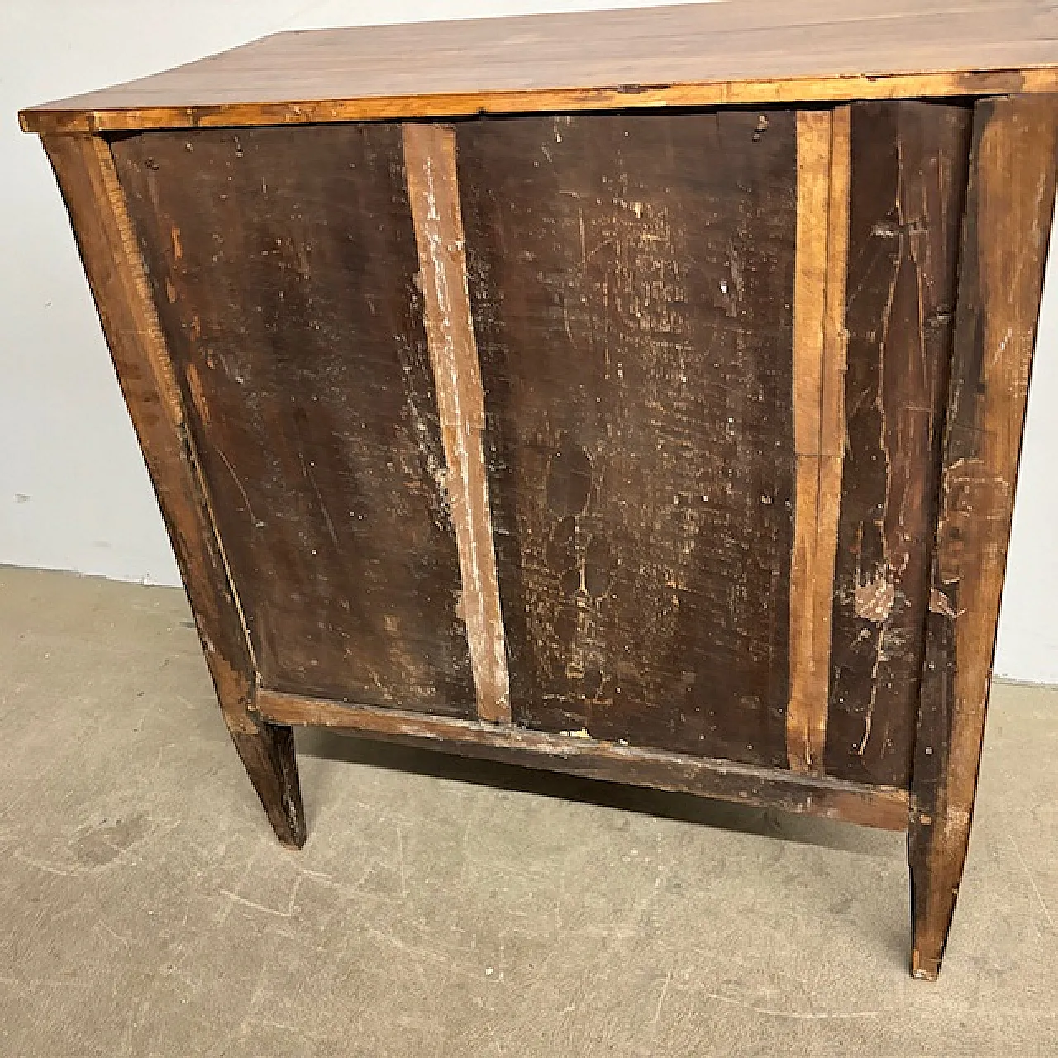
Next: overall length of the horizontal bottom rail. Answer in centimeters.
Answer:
66 cm
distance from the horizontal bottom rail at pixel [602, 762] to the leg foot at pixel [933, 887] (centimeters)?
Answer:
35 cm
